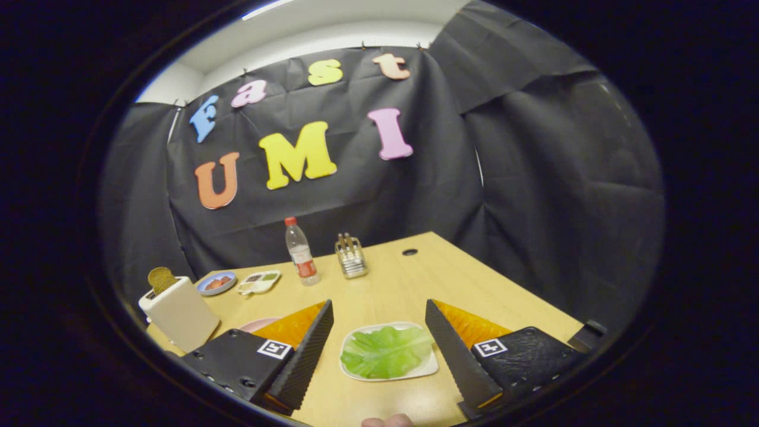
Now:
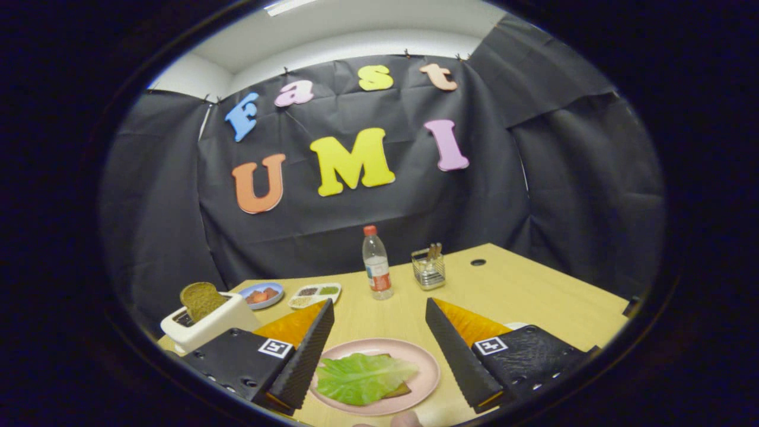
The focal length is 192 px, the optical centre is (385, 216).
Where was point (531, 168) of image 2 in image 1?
[484, 154]
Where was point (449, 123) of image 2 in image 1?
[394, 112]
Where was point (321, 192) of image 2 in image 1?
[269, 186]
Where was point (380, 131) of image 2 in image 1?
[323, 125]
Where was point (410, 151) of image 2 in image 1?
[352, 142]
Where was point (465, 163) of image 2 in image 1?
[408, 152]
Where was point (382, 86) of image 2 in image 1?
[330, 80]
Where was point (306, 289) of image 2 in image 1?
[253, 276]
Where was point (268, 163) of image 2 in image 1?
[225, 161]
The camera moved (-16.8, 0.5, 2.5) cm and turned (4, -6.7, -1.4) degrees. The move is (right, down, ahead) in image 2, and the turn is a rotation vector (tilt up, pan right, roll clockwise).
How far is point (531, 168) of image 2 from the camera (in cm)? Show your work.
In image 1: (484, 154)
Lens distortion: too large to triangulate
Depth ≈ 74.2 cm
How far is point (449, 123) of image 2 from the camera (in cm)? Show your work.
In image 1: (394, 112)
Lens distortion: too large to triangulate
Depth ≈ 83.4 cm
